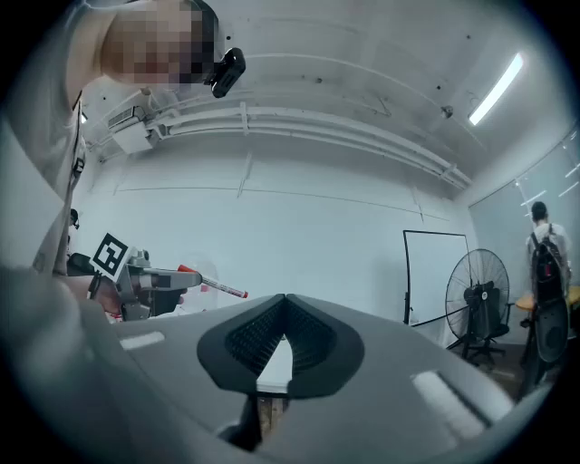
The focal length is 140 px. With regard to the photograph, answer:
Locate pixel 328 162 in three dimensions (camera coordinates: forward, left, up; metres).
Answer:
(1.666, -0.508, 0.895)

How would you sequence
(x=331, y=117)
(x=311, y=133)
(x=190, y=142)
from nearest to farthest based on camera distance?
(x=331, y=117) → (x=311, y=133) → (x=190, y=142)

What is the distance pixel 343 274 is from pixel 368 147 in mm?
1447

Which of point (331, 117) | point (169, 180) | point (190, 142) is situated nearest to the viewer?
point (331, 117)

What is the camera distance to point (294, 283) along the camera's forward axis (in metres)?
1.170

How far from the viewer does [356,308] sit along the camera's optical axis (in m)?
1.109

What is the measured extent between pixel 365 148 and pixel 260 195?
1326mm

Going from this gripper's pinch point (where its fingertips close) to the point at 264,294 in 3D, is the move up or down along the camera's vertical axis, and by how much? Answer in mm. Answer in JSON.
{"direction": "down", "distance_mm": 514}

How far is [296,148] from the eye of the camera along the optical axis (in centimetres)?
173.0

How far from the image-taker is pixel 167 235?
1242 millimetres

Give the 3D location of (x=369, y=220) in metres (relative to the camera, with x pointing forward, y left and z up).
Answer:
(1.406, -0.886, 0.109)

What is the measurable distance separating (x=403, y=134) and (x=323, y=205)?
1674 mm

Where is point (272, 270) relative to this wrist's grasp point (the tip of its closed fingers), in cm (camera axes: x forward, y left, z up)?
(109.2, 15.2, -30.9)

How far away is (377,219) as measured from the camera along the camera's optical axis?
1.415m

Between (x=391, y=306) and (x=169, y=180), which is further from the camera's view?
(x=169, y=180)

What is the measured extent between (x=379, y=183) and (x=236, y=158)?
193.4cm

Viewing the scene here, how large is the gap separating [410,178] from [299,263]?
2.249 metres

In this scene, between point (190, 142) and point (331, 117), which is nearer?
point (331, 117)

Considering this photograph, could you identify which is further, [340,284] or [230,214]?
[230,214]

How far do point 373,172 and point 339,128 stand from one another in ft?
2.713

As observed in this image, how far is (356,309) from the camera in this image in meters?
1.107

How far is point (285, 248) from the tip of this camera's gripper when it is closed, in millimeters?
1168

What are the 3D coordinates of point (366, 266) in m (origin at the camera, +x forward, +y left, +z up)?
(1.239, -0.763, -0.365)

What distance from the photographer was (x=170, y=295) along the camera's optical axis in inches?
7.34

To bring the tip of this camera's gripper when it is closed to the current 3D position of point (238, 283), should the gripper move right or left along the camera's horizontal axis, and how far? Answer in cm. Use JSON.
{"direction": "left", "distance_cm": 45.4}

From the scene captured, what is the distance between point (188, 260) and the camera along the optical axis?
115.6 cm

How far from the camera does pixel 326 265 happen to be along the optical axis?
123.5cm
